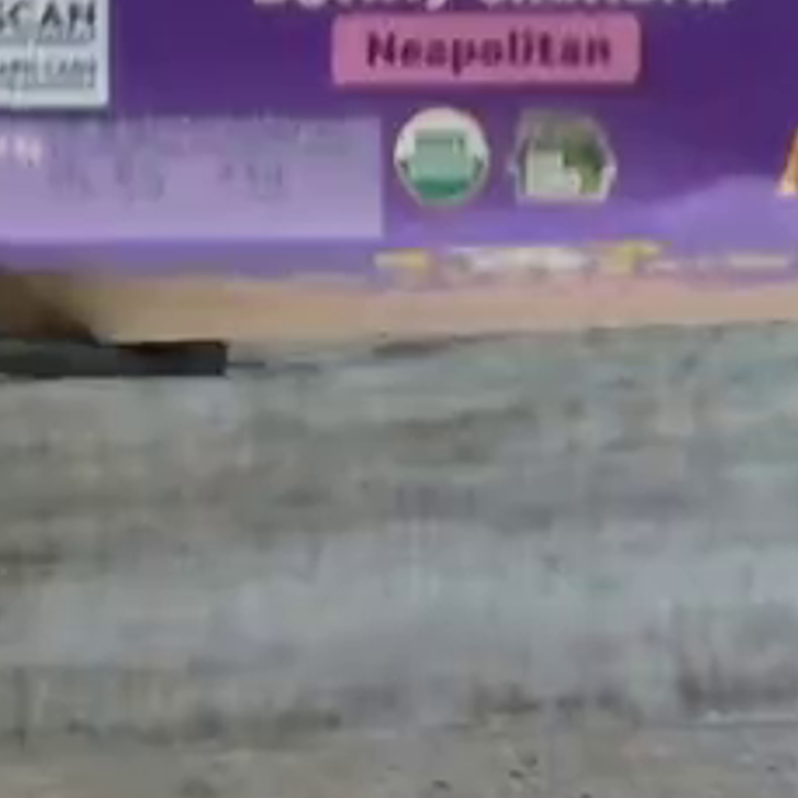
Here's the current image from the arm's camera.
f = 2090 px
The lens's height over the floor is 19.1 in.
